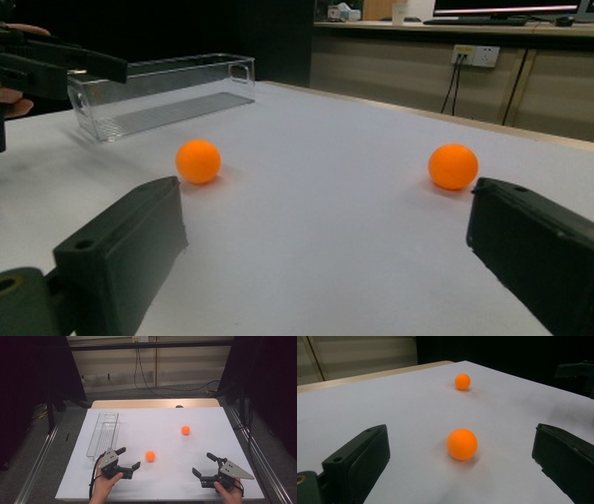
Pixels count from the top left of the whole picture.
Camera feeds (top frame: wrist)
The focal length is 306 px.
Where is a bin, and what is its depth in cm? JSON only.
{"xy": [157, 96], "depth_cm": 39.7}
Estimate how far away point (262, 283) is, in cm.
18.2
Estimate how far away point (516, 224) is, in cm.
6.7
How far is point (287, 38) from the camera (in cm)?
111.1
